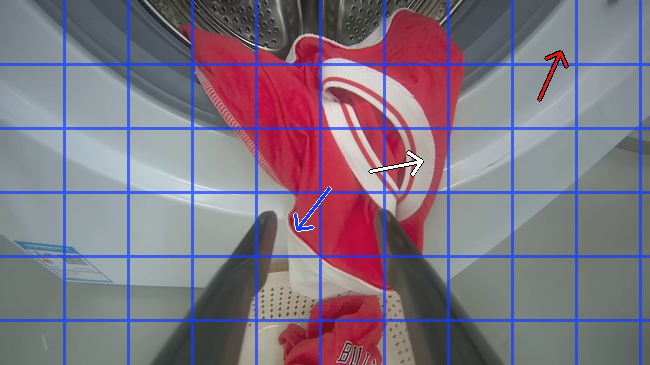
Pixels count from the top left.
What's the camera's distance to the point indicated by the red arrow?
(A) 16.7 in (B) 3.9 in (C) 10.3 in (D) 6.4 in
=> D
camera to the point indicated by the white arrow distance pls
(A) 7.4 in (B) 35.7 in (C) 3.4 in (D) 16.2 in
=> A
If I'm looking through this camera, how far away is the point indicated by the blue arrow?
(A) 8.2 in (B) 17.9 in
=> A
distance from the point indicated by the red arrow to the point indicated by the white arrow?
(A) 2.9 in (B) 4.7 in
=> B
